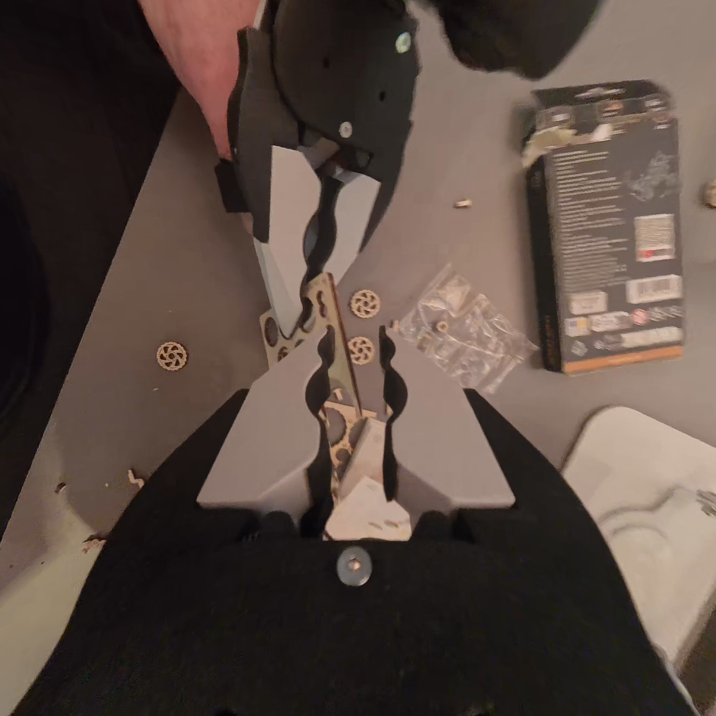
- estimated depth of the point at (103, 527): 0.235 m
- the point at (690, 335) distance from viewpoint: 0.246 m
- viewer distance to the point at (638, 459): 0.249 m
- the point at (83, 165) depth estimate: 0.216 m
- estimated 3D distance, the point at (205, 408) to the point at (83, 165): 0.195 m
